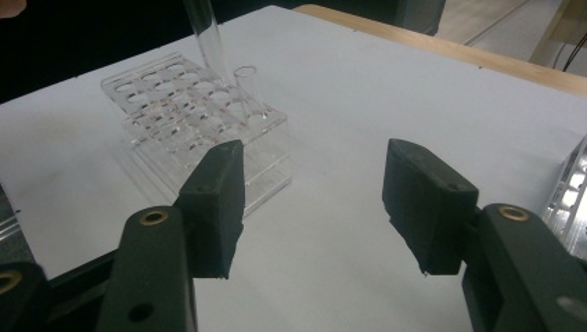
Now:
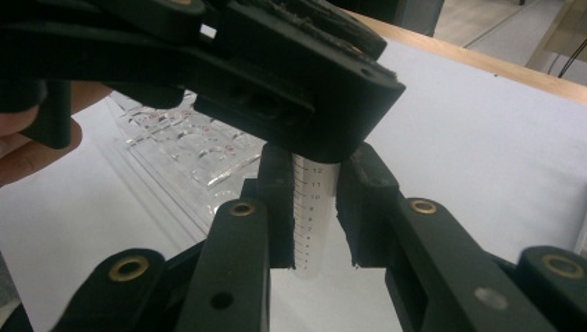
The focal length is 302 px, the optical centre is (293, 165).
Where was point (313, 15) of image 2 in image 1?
moved
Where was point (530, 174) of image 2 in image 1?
[504, 158]
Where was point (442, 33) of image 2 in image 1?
[446, 28]
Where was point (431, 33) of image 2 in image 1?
[433, 30]
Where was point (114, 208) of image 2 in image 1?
[121, 199]
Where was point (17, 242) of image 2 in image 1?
[39, 231]
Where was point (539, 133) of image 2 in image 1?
[516, 120]
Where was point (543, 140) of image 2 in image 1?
[520, 126]
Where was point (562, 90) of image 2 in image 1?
[547, 79]
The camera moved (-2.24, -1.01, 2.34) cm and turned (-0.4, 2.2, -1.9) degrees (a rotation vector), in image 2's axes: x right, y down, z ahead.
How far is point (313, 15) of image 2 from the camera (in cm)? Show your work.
In image 1: it moved, so can't triangulate
Depth by eye ≈ 8.8 cm
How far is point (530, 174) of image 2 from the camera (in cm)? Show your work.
In image 1: (504, 158)
Lens distortion: small
With the camera's turn undone = (504, 158) rotated by (0.4, -2.2, 1.9) degrees = (487, 163)
Parallax in x = 487 - 530 = -43 px
Pixels from centre = 487 - 293 = 194 px
Depth = (focal length · move right - pixels from centre · move ahead) / parallax = (302 · (-2.24) - 194 · 2.34) / (-43) = (-676.48 - 453.96) / (-43) = -1130.44 / (-43) = 26.3 cm
